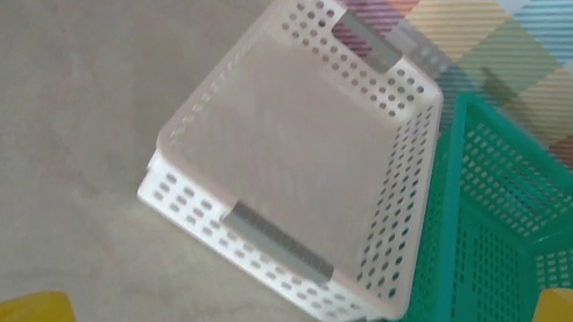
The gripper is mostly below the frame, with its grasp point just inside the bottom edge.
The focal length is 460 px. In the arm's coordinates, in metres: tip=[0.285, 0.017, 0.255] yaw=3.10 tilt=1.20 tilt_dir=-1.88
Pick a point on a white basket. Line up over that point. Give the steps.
White basket: at (291, 163)
Spot straight below the gripper: below the image
Error right in the image ≈ 0.142 m
Error up in the image ≈ 0.227 m
Image right, in the arm's axes = (cos(yaw), sin(yaw)) = (cos(3.10), sin(3.10)) = (-0.999, 0.042)
Image up, in the arm's axes = (-sin(yaw), cos(yaw)) = (-0.042, -0.999)
Move = error right × image right + error up × image up = 0.142 × (-0.999, 0.042) + 0.227 × (-0.042, -0.999) = (-0.151, -0.221) m
New position = tip + move = (0.285, 0.017) + (-0.151, -0.221) = (0.134, -0.204) m
Length of the move = √((-0.151)² + (-0.221)²) = 0.268 m
Lined up before the move (within 0.02 m)? 0.268 ≥ 0.02, so no
